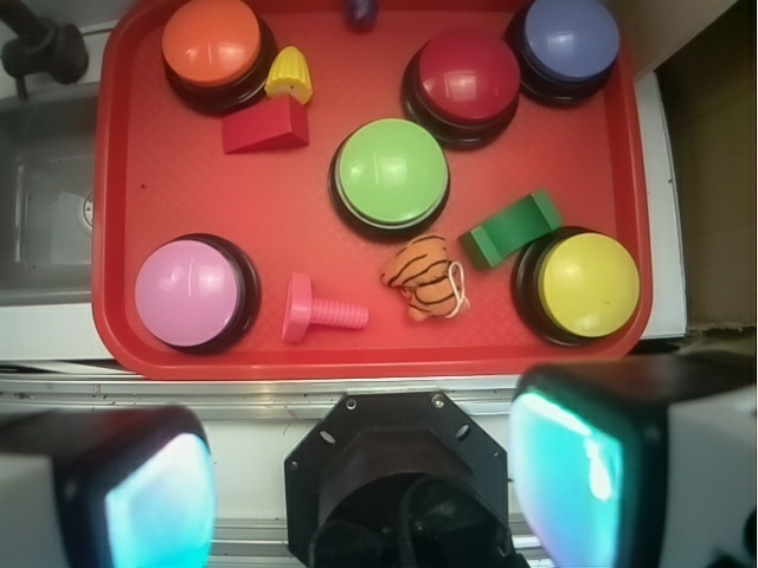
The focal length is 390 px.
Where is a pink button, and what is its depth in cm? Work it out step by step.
Position in the image: (191, 292)
Opposite edges: (140, 270), (237, 319)
Span in the image = sqrt((237 - 140)**2 + (319 - 270)**2) = 109 px
Physical span ~ 7.0 cm
Distance from the camera = focal length * physical span / span in the image = 390 * 7.0 / 109 = 25.0 cm
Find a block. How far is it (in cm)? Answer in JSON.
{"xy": [270, 127], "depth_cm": 26.8}
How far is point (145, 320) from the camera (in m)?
0.25
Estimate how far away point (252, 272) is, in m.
0.27
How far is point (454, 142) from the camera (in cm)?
28.0
